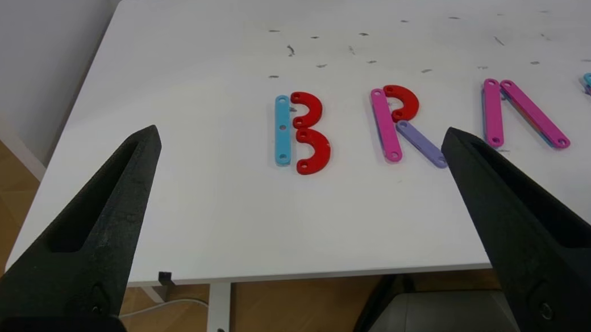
Camera-to-point (331, 143) range?
[A] 72.4 centimeters
[B] 49.1 centimeters
Answer:
[B] 49.1 centimeters
What is the Euclidean distance between point (196, 226) and point (331, 143)?
[A] 10.9 centimeters
[B] 3.2 centimeters
[C] 20.2 centimeters
[D] 5.9 centimeters
Answer:
[C] 20.2 centimeters
How far is it from point (503, 42) over to point (375, 57)?
[A] 44.5 centimeters
[B] 21.3 centimeters
Answer:
[B] 21.3 centimeters
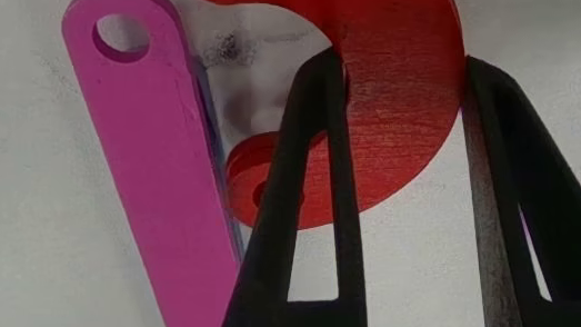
Camera-to-point (207, 85) range?
[A] 13.9 centimeters
[B] 6.3 centimeters
[C] 30.5 centimeters
Answer:
[A] 13.9 centimeters
What is the Euclidean distance between the red curve at (358, 33) and point (207, 206)?
[A] 11.0 centimeters
[B] 5.1 centimeters
Answer:
[B] 5.1 centimeters
How far is it from point (217, 73) over to point (207, 85), in cm?
Answer:
0.3 centimeters
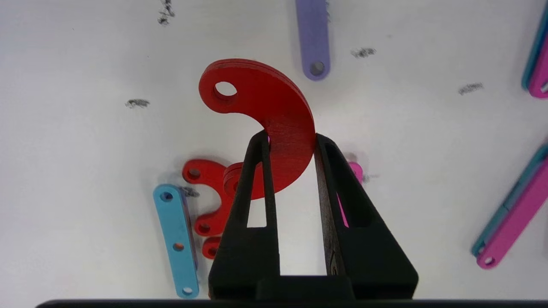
Camera-to-point (201, 233) range?
[A] 22.9 centimeters
[B] 34.6 centimeters
[C] 52.2 centimeters
[D] 15.2 centimeters
Answer:
[A] 22.9 centimeters
What is the Euclidean distance between point (177, 270) and point (201, 233)?
[A] 1.7 centimeters
[B] 1.0 centimeters
[C] 2.6 centimeters
[D] 4.2 centimeters
Answer:
[D] 4.2 centimeters
How far is it from point (488, 244) over to point (157, 241)?
[A] 29.1 centimeters
[B] 50.1 centimeters
Answer:
[A] 29.1 centimeters
